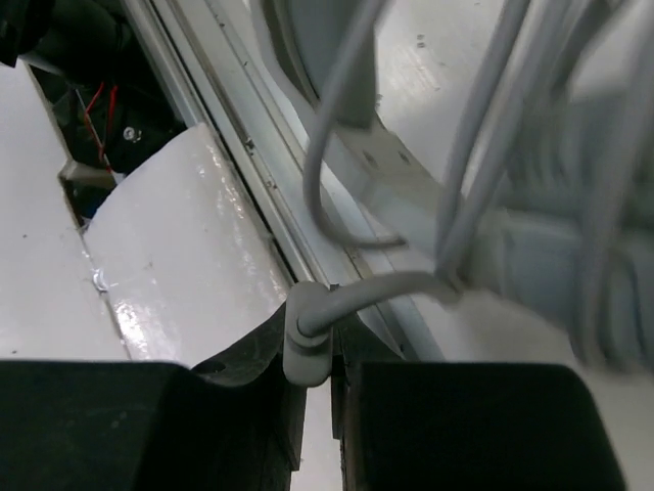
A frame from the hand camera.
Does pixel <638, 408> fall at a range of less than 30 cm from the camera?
yes

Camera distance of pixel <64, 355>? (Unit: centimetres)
approx. 33.1 cm

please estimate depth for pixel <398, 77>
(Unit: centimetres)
approx. 24.6 cm

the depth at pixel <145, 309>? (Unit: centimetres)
approx. 29.9 cm

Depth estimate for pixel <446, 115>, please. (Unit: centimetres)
approx. 23.6 cm

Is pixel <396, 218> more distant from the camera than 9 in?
no

